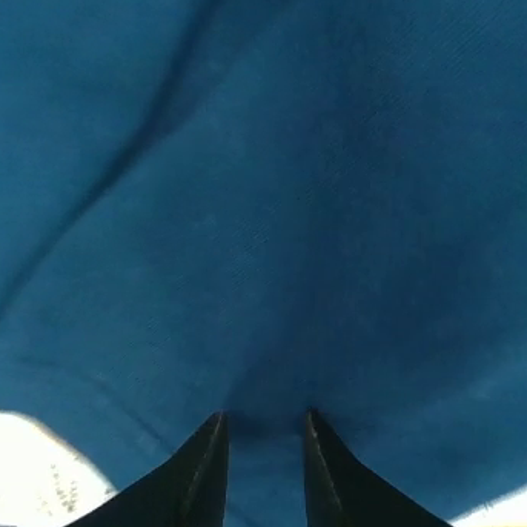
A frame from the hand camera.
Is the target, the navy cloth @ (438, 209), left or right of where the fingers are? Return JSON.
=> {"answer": "right"}
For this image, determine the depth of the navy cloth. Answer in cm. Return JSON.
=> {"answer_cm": 11.6}
